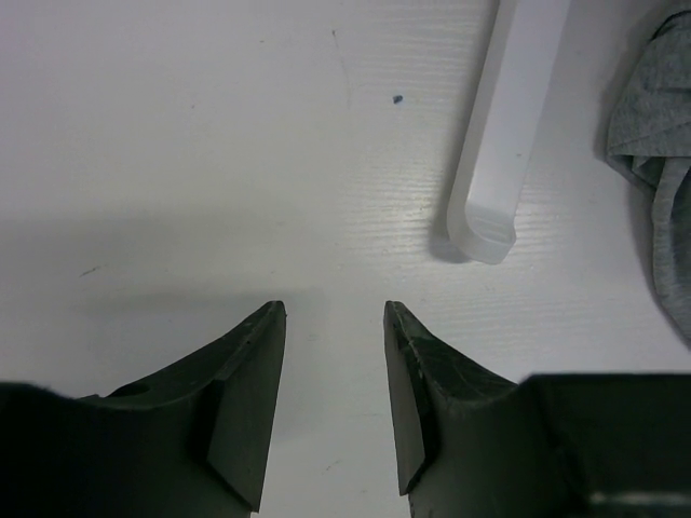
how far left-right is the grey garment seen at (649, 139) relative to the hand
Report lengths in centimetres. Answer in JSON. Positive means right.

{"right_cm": 15.9}

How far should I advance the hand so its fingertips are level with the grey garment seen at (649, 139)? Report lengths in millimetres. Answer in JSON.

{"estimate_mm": 101}

